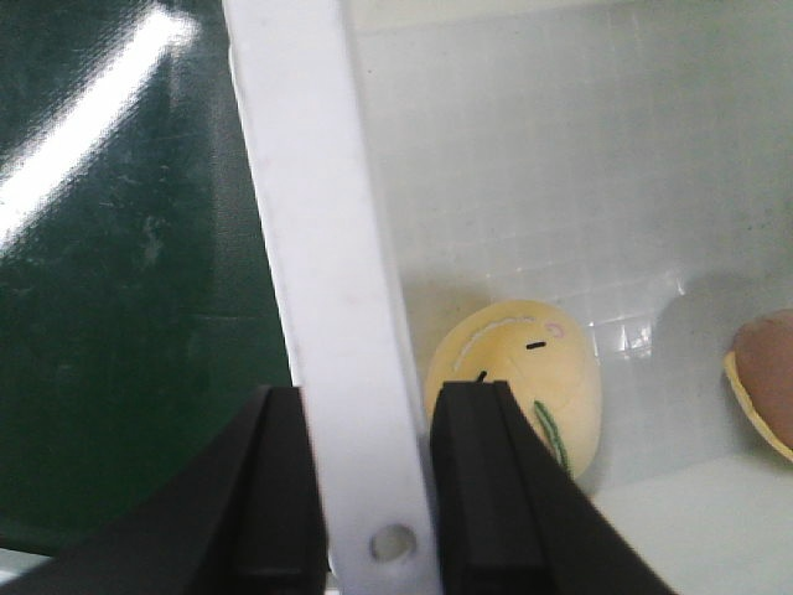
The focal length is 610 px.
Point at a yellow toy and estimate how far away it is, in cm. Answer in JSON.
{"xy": [533, 372], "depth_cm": 25.6}
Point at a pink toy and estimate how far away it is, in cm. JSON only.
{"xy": [763, 391], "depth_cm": 30.9}
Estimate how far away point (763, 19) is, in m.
0.340
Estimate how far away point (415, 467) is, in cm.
8.1
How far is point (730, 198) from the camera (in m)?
0.341
